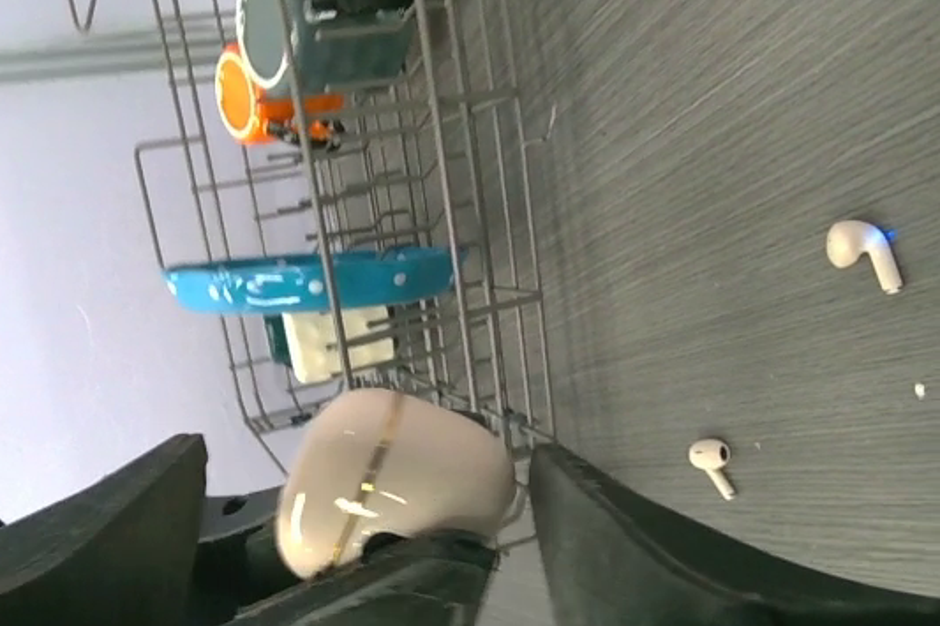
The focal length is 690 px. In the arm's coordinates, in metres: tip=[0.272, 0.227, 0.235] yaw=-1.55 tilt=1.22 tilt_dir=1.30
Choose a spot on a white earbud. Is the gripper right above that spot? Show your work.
White earbud: pixel (852, 240)
Going straight down, the gripper lands at: (365, 456)
Offset right in the picture ≈ -0.049 m (measured parallel to the ground, though from here the point appears right of the landing spot)
Offset up in the picture ≈ 0.000 m
Picture right, in the arm's axes = (cos(yaw), sin(yaw)) = (cos(-1.55), sin(-1.55)) = (0.021, -1.000)
Picture up, in the arm's axes = (-sin(yaw), cos(yaw)) = (1.000, 0.021)
Move = offset right × picture right + offset up × picture up = -0.049 × (0.021, -1.000) + 0.000 × (1.000, 0.021) = (-0.001, 0.049) m
Target = tip + move = (0.272, 0.227) + (-0.001, 0.049) = (0.271, 0.276) m
Length of the move = √((-0.001)² + 0.049²) = 0.049 m
Lined up (within 0.02 m)? 0.049 ≥ 0.02, so no
